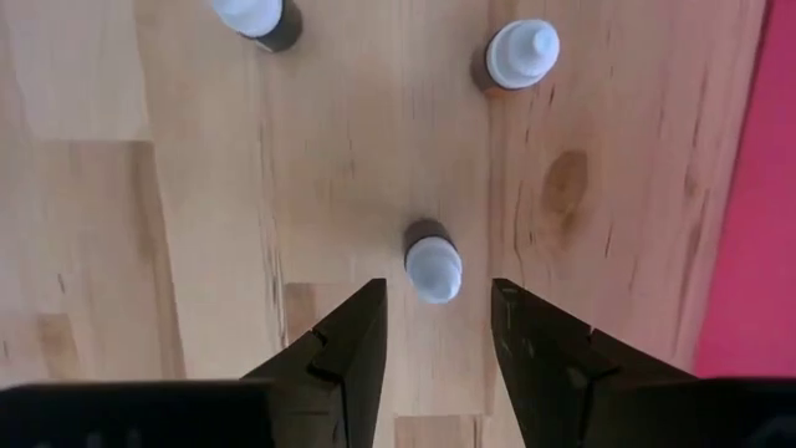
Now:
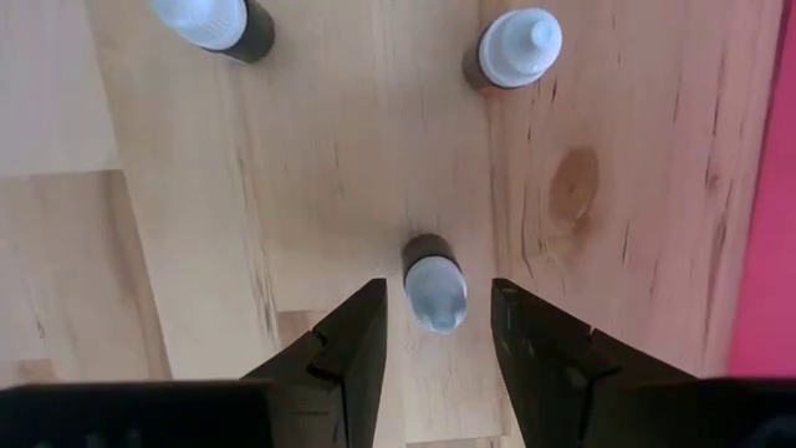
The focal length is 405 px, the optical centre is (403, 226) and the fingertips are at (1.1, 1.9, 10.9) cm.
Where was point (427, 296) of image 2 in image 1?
[425, 271]
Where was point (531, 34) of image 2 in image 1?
[533, 42]
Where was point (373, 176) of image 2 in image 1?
[382, 162]
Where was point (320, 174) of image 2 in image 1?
[334, 159]
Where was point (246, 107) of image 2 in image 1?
[270, 92]
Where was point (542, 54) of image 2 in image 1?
[542, 60]
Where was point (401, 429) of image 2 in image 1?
[390, 402]
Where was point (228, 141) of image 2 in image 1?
[250, 123]
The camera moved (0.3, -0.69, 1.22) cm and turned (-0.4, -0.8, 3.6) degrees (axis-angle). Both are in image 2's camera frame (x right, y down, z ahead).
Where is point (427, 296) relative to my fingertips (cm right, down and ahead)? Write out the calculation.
In image 1: (425, 271)
Lens distortion: small
Without the rotation = (425, 271) rotated by (0.4, 0.8, -3.6) degrees = (433, 267)
Disparity in y = 267 - 296 = -29 px
Pixels from centre = 267 - 226 = 41 px
Depth = (focal length × move down - pixels from centre × move ahead) / disparity = (405 × (-0.69) - 41 × 1.22) / (-29) = (-279.45 - 50.02) / (-29) = -329.47 / (-29) = 11.4 cm
Right of the camera = (x - centre x) × depth / focal length = (427 - 403) × 11.4 / 405 = 0.7 cm
Down from the camera = (y - centre y) × depth / focal length = (296 - 226) × 11.4 / 405 = 2.0 cm
From the fingertips = (right, down, depth) - fingertips = (0.7, 2.0, 11.4) - (1.1, 1.9, 10.9) = (-0.4, 0.1, 0.5) cm
Is that point where the fingertips would close? yes
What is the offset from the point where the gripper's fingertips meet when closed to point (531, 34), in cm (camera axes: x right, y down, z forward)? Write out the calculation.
In image 1: (533, 42)
Lens distortion: small
Without the rotation = (533, 42) rotated by (0.4, 0.8, -3.6) degrees = (528, 30)
Disparity in y = 30 - 34 = -4 px, too small to triangulate
Estimated depth ≈ 8.9 cm
Right of the camera = (x - centre x) × depth / focal length = (531 - 403) × 8.9 / 405 = 2.8 cm
Down from the camera = (y - centre y) × depth / focal length = (34 - 226) × 8.9 / 405 = -4.2 cm
From the fingertips = (right, down, depth) - fingertips = (2.8, -4.2, 8.9) - (1.1, 1.9, 10.9) = (1.7, -6.1, -2.0) cm
Is that point where the fingertips would close? no
